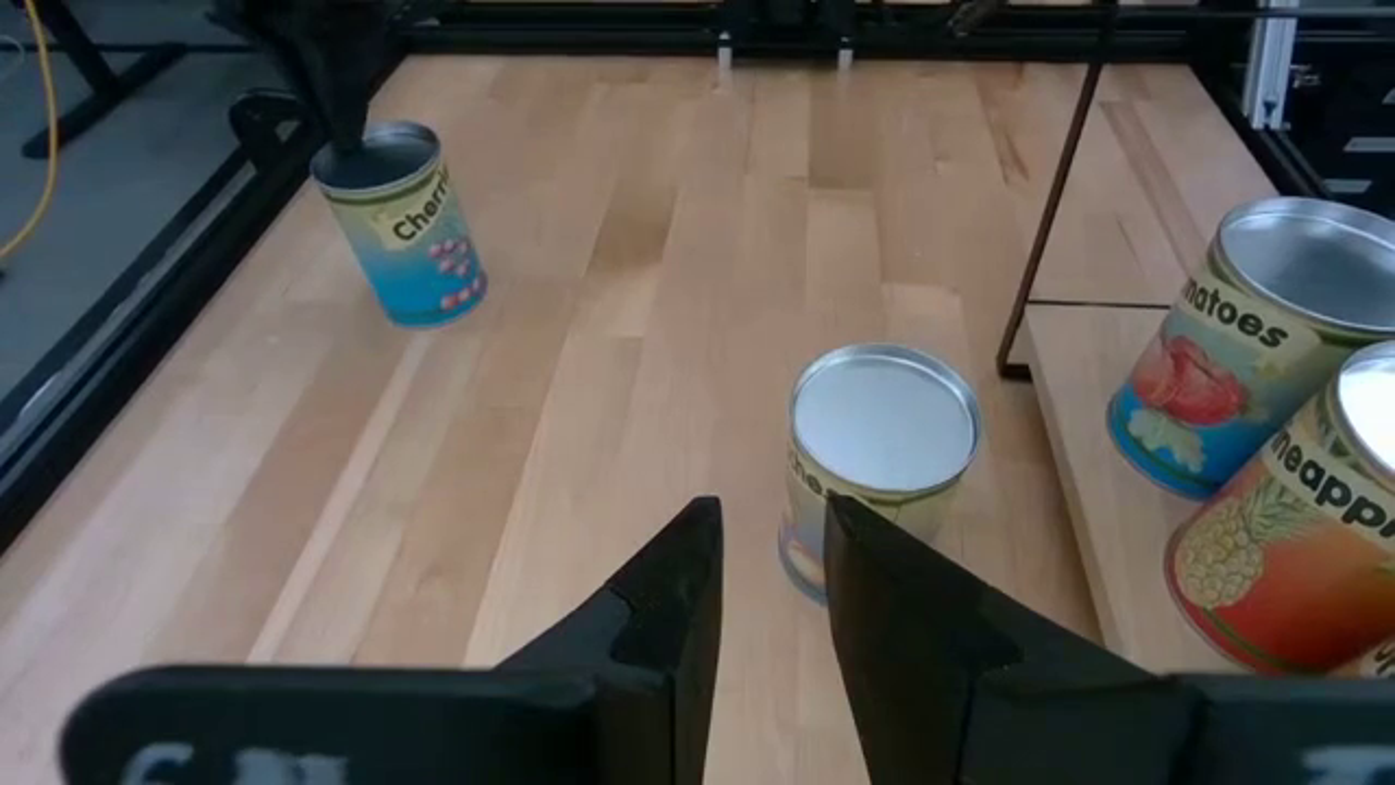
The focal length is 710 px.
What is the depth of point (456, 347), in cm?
41.4
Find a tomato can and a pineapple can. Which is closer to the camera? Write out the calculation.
Tomato can: at (1221, 360), depth ≈ 24.1 cm
Pineapple can: at (1308, 524), depth ≈ 19.9 cm
Compare the depths: 19.9 < 24.1
Closer to the camera: pineapple can
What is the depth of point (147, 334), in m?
0.409
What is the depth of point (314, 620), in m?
0.308
